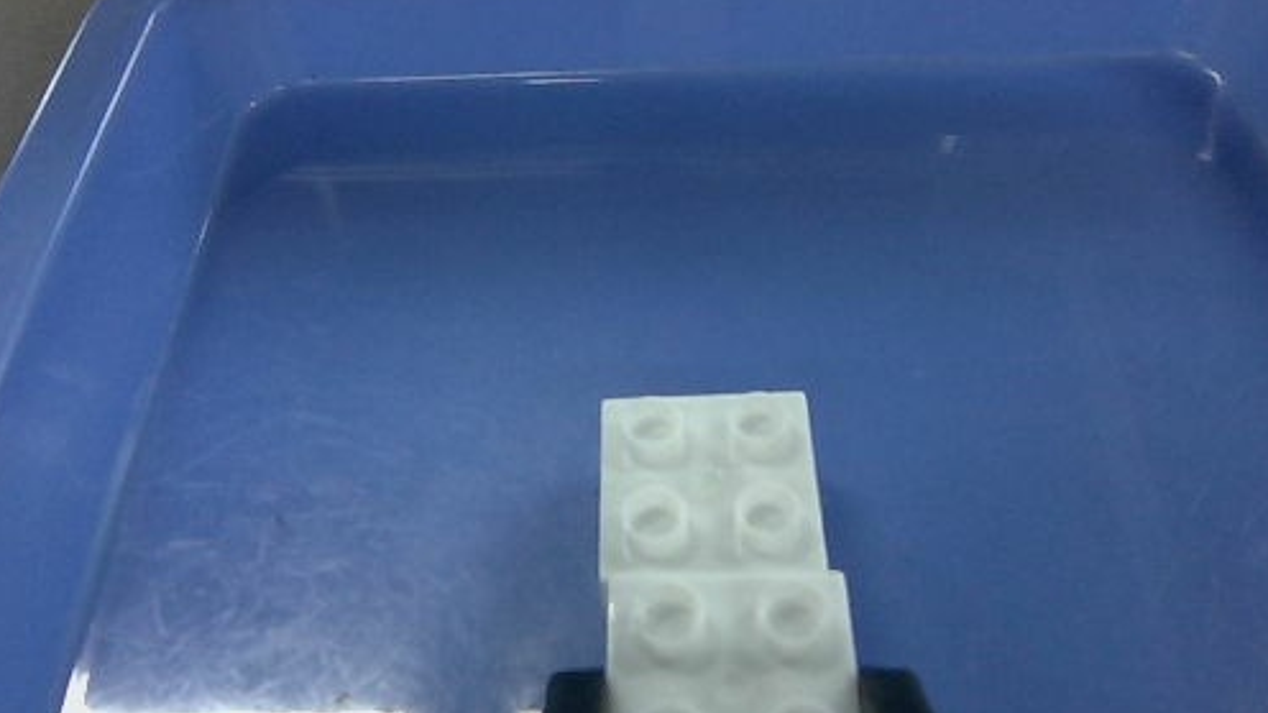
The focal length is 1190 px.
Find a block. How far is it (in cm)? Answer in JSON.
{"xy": [709, 489], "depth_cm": 17.4}
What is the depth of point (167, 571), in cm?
19.2
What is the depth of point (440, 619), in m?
0.185
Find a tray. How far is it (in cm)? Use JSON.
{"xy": [1067, 182], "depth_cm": 24.3}
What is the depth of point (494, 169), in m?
0.252
